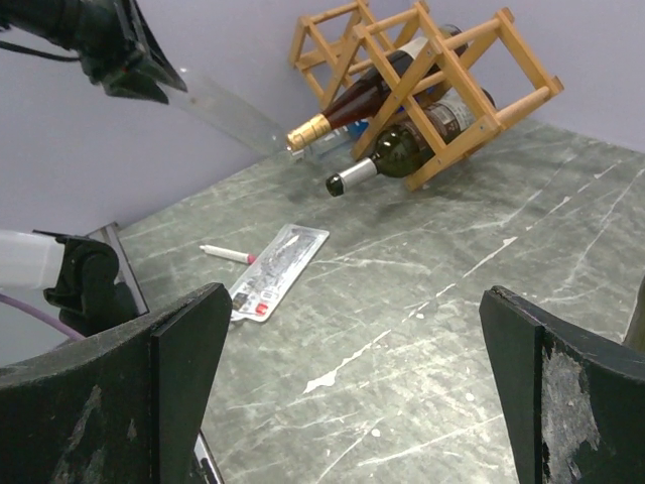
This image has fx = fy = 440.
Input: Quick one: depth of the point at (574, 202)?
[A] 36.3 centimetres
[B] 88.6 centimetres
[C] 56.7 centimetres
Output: C
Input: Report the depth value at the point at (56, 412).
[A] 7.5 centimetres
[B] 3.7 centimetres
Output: A
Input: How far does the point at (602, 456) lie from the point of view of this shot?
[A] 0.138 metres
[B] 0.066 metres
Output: B
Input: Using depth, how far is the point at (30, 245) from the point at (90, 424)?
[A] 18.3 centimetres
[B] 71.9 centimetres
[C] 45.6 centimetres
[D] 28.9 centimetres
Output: C
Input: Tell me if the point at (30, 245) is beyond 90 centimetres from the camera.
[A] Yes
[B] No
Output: B
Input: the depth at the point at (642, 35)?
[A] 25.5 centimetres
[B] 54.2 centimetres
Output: B
